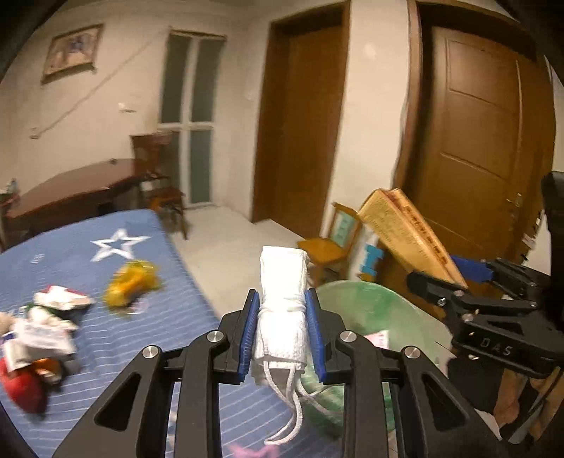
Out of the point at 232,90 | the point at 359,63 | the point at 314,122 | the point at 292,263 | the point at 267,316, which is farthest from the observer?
the point at 232,90

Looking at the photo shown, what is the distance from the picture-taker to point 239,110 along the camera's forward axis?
1.864 meters

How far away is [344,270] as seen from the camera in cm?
135.6

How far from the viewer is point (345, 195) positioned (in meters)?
1.281

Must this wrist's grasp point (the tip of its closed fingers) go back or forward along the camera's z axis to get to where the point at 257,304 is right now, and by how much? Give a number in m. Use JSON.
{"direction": "back", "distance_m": 0.024}

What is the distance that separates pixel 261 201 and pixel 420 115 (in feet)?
5.284

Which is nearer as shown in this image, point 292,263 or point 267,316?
point 267,316

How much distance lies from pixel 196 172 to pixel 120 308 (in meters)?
2.209

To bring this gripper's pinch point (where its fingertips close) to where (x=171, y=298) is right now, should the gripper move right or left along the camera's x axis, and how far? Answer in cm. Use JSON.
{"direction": "left", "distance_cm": 17.1}

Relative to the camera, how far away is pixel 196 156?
2073 mm

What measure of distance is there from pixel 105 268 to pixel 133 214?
0.843 ft

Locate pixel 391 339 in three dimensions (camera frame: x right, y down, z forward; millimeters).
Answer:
(212, 194, 352)

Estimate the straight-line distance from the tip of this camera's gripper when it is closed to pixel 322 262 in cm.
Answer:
108.6

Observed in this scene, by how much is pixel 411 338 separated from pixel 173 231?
6.543 feet

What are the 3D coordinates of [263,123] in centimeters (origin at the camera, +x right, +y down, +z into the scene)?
(-16.7, -104.2, 171.3)

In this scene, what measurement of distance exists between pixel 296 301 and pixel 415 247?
100 mm

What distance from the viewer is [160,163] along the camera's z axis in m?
1.724

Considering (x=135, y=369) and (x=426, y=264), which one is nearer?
(x=135, y=369)

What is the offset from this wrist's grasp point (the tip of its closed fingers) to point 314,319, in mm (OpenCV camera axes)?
(14, -1, -43)

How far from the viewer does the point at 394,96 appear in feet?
2.797

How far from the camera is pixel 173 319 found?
0.852 feet

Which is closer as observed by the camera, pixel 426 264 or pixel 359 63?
pixel 426 264

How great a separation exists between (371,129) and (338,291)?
1.043 meters

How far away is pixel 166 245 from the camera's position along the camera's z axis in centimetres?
41.6

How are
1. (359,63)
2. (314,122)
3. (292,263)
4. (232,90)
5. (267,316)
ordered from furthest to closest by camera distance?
(232,90), (314,122), (359,63), (292,263), (267,316)

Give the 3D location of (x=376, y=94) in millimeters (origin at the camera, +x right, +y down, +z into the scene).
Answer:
(526, -820, 921)

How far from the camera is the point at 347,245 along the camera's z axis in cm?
128.2
